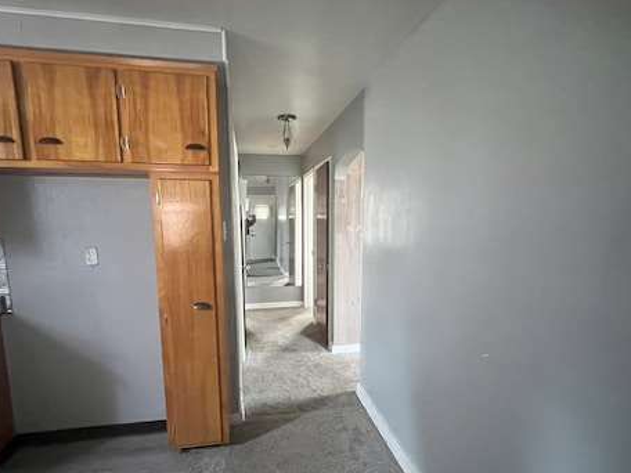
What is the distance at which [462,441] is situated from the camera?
1.44 meters

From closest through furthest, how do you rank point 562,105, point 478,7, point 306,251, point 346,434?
1. point 562,105
2. point 478,7
3. point 346,434
4. point 306,251

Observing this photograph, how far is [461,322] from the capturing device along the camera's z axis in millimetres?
1490

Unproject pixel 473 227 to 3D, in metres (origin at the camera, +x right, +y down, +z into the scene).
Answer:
(0.64, -0.03, 1.44)

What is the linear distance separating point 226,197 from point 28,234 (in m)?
1.18

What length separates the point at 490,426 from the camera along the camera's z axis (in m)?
1.28

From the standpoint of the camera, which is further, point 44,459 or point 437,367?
point 44,459

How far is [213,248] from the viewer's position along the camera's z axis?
2064 mm

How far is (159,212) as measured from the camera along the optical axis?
2013 mm

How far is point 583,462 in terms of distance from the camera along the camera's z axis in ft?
2.95

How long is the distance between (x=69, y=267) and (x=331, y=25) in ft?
6.77

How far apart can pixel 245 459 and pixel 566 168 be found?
2.17 m

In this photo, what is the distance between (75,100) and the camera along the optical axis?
190 cm

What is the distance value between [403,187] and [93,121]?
167cm

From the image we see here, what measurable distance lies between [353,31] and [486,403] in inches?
74.1

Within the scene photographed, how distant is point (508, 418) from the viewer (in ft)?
3.91

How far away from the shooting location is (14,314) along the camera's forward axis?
2182 millimetres

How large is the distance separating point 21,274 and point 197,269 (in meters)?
1.11

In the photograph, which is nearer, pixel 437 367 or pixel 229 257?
pixel 437 367

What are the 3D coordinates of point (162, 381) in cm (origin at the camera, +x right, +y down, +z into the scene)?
(-104, 100, 234)

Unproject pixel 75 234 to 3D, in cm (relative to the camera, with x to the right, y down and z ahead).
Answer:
(-148, 0, 225)

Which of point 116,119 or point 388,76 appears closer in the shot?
point 116,119

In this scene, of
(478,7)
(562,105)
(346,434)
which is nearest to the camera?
(562,105)
